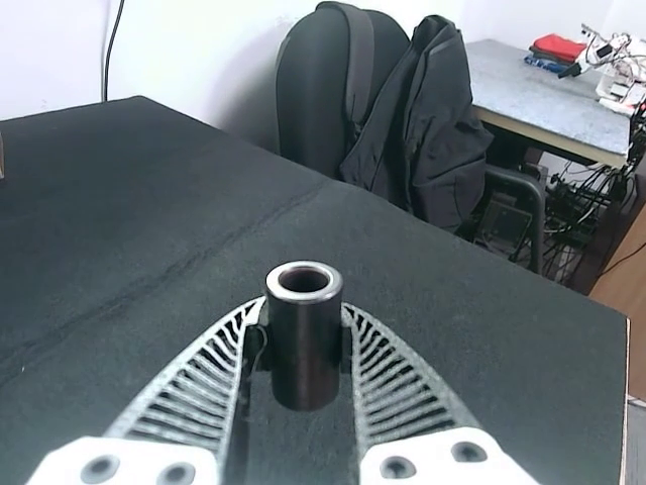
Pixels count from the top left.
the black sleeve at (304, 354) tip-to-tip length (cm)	4.1
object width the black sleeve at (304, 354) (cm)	2.0
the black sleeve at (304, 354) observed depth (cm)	11.8
